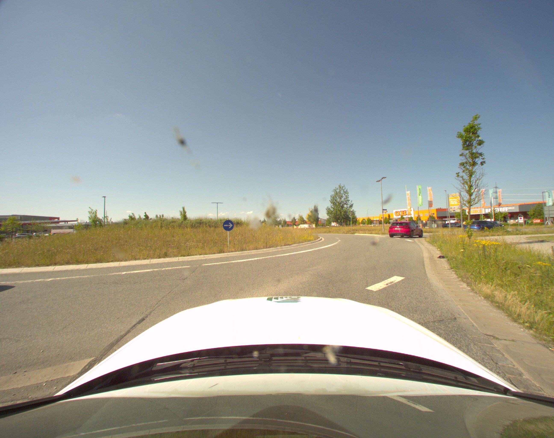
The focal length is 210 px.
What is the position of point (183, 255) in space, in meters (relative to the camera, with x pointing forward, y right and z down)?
(9.04, -4.26, 1.61)

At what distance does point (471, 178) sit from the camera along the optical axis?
402 inches

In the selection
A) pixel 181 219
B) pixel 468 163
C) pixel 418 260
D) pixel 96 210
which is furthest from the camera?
pixel 96 210

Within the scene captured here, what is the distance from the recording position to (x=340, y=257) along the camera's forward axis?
8.33 m

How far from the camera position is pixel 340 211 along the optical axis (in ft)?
163

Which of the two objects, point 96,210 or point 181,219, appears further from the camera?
point 96,210

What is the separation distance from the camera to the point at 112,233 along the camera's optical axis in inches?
551

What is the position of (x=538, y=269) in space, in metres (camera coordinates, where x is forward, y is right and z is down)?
(5.05, 6.28, 1.24)

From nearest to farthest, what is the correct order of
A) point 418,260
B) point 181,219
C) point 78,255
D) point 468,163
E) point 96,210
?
point 418,260, point 78,255, point 468,163, point 181,219, point 96,210

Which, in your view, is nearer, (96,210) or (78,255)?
(78,255)

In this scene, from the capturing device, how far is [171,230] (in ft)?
44.3

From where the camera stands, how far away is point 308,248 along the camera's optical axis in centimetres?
1143

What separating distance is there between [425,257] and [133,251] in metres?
12.5

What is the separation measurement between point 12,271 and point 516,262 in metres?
15.5

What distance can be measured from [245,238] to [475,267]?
11.0 metres

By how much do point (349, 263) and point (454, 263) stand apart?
3050 mm

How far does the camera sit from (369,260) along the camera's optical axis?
750 cm

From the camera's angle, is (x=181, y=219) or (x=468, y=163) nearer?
(x=468, y=163)

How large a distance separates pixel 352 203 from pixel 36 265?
50.4 metres

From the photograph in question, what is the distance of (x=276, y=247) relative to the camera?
1120 cm

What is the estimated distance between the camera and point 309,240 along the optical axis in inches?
571

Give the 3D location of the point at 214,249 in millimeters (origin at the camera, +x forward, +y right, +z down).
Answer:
(9927, -3202, 1505)

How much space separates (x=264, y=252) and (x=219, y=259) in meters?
2.40
